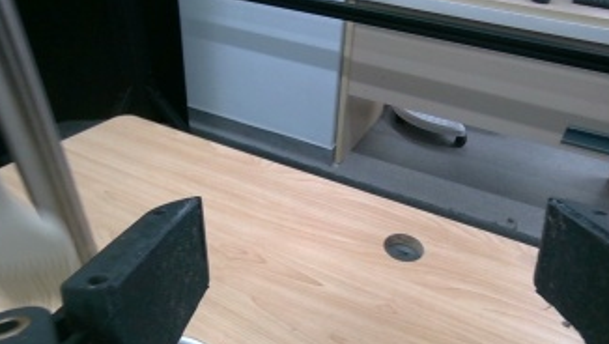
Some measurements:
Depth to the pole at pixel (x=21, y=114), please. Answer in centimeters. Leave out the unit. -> 17.0
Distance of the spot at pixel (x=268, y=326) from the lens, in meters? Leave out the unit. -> 0.391
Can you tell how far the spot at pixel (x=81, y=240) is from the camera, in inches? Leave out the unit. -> 8.3
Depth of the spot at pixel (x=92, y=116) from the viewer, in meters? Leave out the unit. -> 1.715
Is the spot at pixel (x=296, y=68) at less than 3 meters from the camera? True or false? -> True
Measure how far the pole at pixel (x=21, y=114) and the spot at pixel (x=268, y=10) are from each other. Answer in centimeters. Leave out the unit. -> 151.0
